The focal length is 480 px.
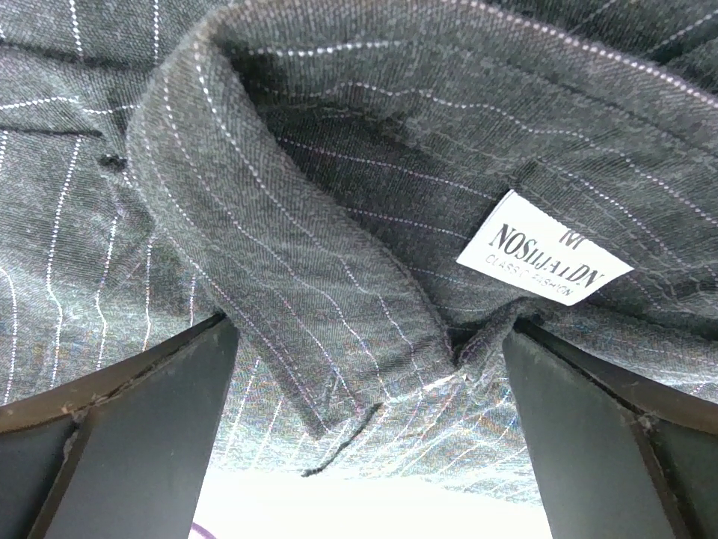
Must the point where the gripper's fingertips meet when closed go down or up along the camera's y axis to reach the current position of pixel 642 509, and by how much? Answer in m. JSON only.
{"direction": "down", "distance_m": 0.020}

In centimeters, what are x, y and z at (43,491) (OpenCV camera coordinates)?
(-4.3, 3.0, 6.6)

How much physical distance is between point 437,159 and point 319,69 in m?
0.034

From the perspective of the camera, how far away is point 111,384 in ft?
0.297

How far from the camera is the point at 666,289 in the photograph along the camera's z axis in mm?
125

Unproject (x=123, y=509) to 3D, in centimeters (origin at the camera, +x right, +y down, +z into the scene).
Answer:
(-4.2, 4.3, 8.7)

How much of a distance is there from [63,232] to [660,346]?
0.530 feet

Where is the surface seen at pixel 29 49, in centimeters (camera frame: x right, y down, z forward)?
(-6.4, -4.3, 9.5)

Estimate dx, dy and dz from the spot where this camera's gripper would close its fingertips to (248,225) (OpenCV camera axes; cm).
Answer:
(-2.7, -2.6, -4.2)

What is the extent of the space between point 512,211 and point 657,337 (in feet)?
0.192

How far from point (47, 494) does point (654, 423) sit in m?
0.087

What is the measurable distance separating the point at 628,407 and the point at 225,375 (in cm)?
10.7

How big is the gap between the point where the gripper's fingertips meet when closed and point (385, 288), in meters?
0.031

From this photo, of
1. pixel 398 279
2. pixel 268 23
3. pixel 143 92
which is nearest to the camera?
pixel 268 23

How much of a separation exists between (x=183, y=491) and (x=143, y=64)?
94mm

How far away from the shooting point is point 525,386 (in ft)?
0.417

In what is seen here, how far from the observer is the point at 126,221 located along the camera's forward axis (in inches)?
4.98

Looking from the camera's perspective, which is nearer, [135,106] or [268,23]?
[268,23]

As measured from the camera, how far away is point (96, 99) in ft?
0.327

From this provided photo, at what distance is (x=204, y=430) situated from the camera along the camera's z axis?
12.6 cm

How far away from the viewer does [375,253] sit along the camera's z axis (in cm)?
11.3

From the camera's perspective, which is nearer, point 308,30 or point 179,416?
point 308,30

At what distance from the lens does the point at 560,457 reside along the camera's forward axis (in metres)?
0.104

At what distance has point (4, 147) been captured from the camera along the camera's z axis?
111mm

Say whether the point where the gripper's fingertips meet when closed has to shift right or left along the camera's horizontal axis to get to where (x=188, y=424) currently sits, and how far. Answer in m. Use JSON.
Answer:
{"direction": "left", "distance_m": 0.043}

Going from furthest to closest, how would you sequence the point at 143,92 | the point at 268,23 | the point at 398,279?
the point at 398,279, the point at 143,92, the point at 268,23

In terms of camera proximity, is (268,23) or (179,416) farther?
(179,416)
